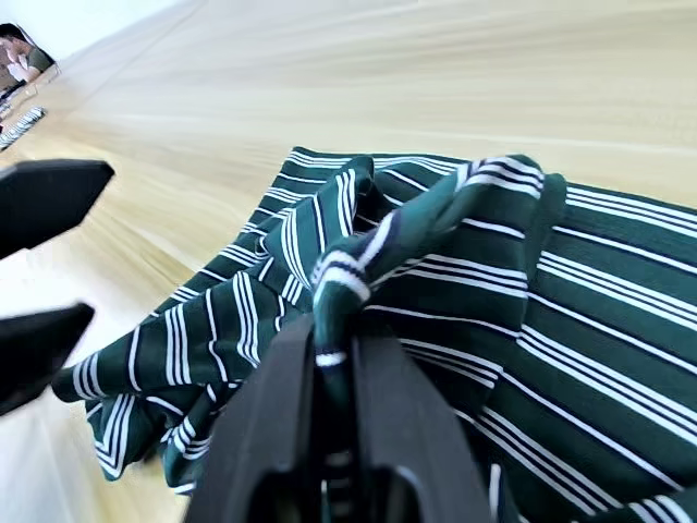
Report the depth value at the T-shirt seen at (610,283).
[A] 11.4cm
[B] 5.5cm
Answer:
[A]
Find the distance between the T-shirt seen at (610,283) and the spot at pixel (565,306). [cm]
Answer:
1.6cm
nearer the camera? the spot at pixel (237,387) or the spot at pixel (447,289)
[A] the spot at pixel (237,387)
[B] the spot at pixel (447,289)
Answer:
[B]
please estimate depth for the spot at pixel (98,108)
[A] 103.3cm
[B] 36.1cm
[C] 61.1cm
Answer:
[C]
